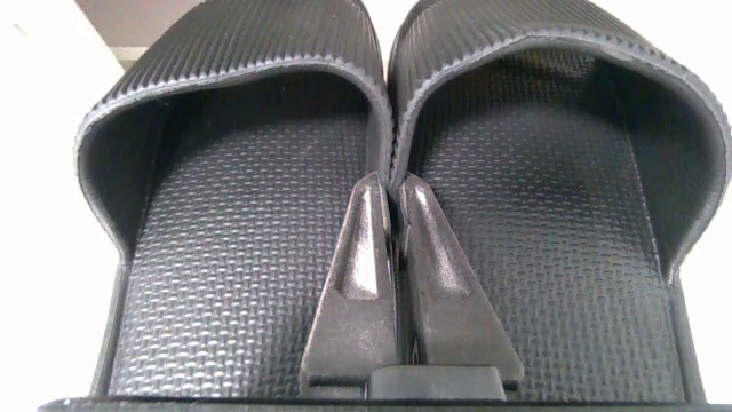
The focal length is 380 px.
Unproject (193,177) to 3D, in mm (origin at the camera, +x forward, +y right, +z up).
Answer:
(97, -44, 7)

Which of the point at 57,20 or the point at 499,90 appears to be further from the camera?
the point at 57,20

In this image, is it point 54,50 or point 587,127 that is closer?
point 587,127

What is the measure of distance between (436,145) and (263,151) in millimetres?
47

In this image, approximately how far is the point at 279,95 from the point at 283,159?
0.071 feet

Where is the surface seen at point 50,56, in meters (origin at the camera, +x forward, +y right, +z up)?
(0.199, -0.167, 0.078)

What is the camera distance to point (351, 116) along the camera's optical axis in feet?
0.349

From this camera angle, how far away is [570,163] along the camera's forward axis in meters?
0.098

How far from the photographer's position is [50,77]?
0.210m

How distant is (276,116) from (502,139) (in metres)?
0.063

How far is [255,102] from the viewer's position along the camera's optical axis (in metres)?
0.109

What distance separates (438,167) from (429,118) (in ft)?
0.052

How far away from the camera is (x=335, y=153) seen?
0.102 m

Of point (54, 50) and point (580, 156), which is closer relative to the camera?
point (580, 156)

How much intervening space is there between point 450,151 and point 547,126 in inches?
1.15

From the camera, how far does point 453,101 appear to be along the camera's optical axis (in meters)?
0.107

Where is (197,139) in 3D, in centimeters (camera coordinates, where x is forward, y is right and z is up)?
(10.3, -4.6, 1.8)

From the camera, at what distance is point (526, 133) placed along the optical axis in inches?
4.05

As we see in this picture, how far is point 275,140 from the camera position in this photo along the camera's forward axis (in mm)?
104

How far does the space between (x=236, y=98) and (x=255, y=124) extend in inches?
0.43

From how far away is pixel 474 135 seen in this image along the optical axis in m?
0.102
